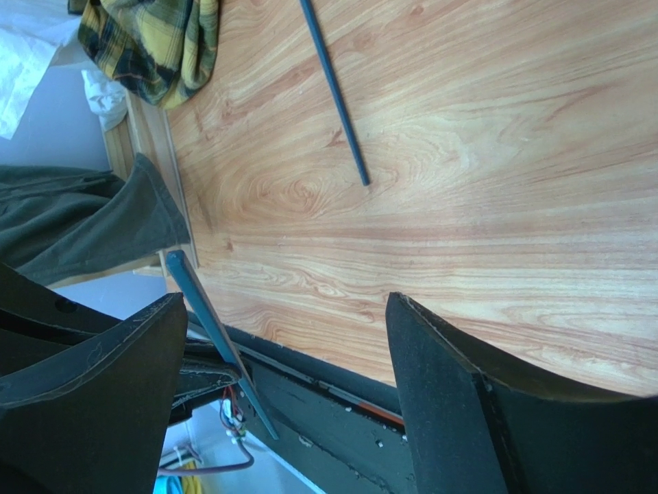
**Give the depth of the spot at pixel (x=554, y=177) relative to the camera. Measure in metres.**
0.230 metres

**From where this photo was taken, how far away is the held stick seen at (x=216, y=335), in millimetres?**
183 millimetres

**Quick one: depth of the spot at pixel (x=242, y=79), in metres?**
0.453 metres

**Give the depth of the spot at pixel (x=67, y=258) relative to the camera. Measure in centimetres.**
48.7 centimetres

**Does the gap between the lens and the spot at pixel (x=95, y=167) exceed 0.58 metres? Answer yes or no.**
Yes

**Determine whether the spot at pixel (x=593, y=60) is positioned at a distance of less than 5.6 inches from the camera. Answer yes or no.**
No

